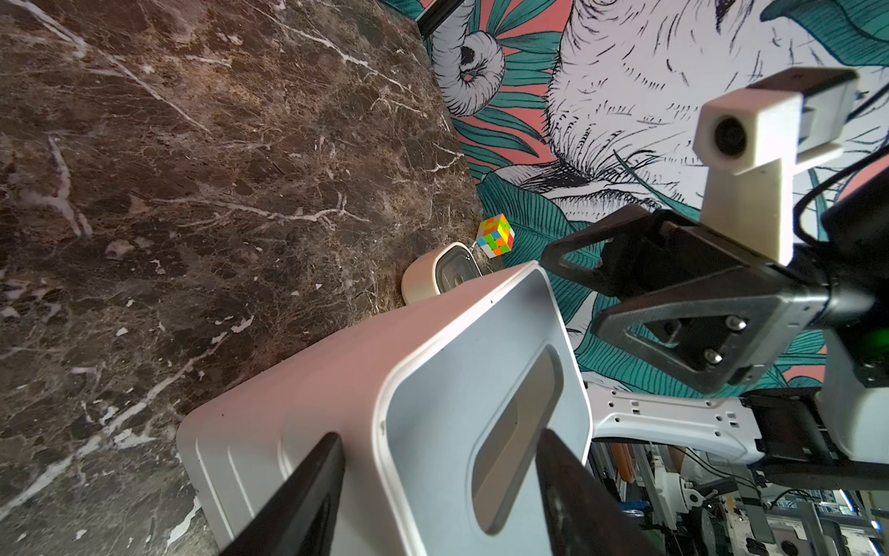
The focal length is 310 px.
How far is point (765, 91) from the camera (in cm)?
14.0
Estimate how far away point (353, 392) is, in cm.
10.4
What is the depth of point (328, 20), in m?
0.479
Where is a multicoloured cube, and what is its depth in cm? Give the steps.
Pixel: (495, 238)
Opposite edges: (485, 220), (505, 252)
Size in the image = √((505 - 485)² + (252 - 220)²) = 38 px
True size ≈ 7.7 cm
Distance = focal length × true size / size in the image = 310 × 7.7 / 38 = 62.8 cm
